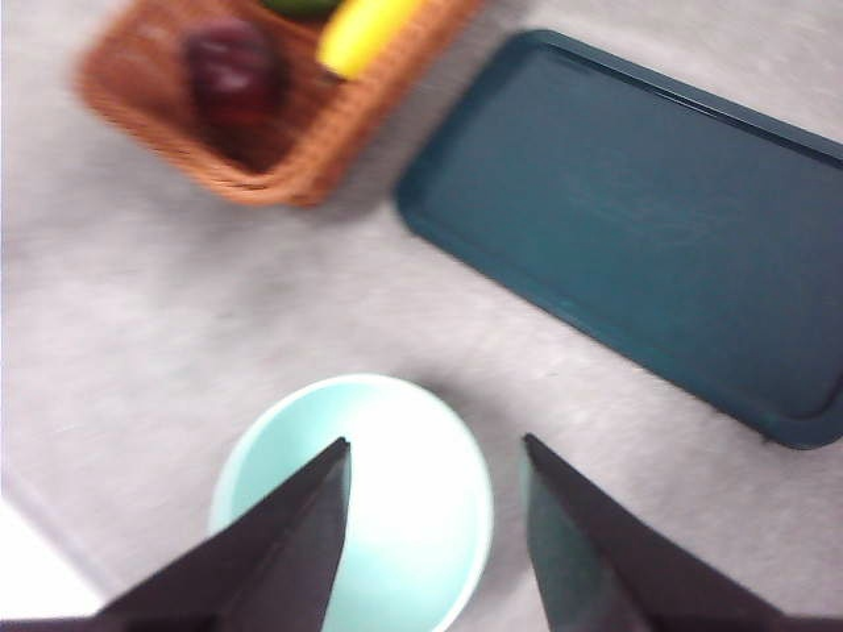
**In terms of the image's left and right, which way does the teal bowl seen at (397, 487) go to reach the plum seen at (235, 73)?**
left

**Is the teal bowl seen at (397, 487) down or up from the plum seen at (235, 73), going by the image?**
down

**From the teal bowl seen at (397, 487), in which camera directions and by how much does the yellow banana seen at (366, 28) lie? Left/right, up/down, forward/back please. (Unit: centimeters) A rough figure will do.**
2cm left, 26cm up and 5cm forward

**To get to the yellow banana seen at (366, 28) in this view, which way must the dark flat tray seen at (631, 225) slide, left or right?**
left

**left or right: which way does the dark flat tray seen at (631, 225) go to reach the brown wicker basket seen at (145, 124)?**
left

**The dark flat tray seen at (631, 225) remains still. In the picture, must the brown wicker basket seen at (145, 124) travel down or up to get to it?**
down

